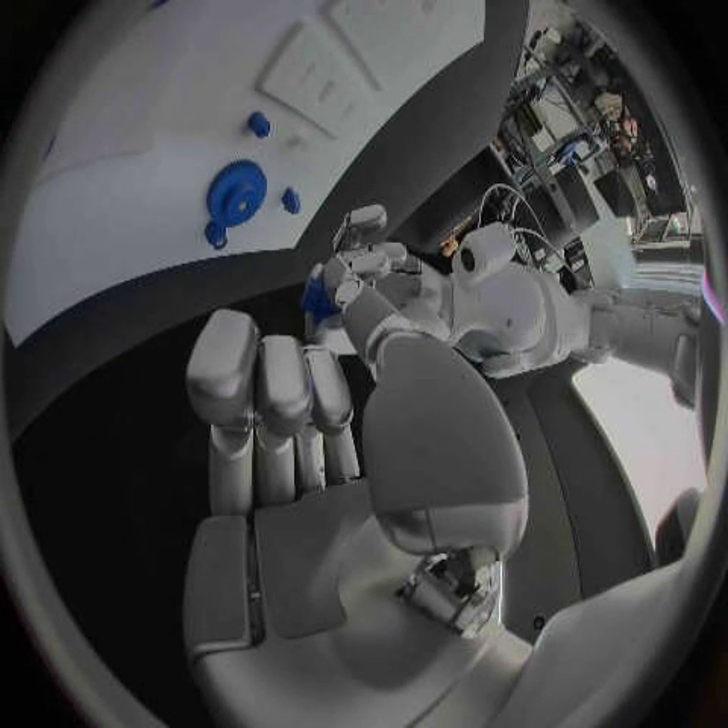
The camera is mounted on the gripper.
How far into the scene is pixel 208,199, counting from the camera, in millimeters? Maybe 130 mm.
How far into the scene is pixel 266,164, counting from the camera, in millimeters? Maybe 149 mm.
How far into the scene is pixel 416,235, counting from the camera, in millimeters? Maybe 1136 mm.
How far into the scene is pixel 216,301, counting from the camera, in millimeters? Maybe 271 mm.
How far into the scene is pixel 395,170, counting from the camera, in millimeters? Maybe 309 mm.
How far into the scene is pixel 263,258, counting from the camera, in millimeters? Maybe 284 mm.
